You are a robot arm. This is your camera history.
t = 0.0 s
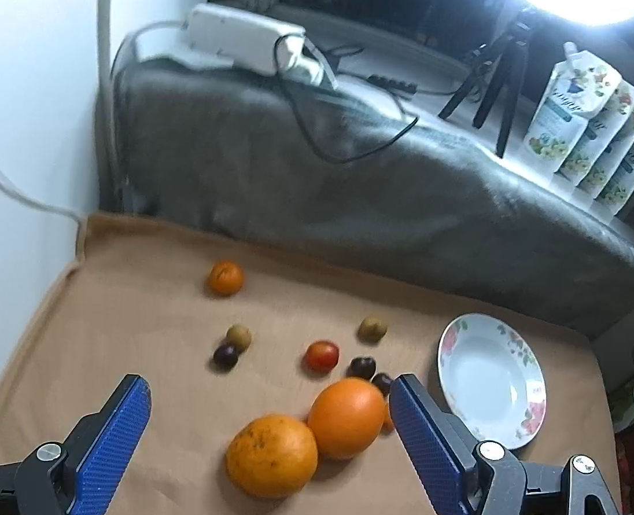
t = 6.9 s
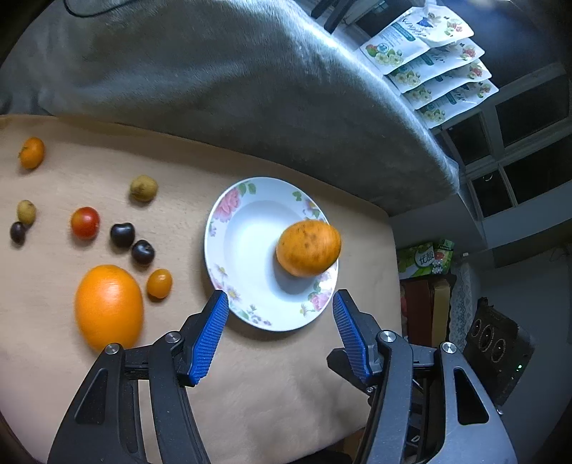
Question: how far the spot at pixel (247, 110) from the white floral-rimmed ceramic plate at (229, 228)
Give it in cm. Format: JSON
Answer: {"value_cm": 12.4}

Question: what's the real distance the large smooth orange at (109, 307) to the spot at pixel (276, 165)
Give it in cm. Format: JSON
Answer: {"value_cm": 25.6}

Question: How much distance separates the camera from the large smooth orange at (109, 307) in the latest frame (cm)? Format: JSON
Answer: {"value_cm": 11.6}

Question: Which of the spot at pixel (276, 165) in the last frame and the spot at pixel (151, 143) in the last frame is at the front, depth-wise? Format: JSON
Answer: {"value": "spot at pixel (151, 143) in the last frame"}

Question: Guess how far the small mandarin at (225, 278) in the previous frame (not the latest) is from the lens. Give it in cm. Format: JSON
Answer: {"value_cm": 35.6}

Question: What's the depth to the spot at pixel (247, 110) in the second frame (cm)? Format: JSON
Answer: {"value_cm": 18.6}

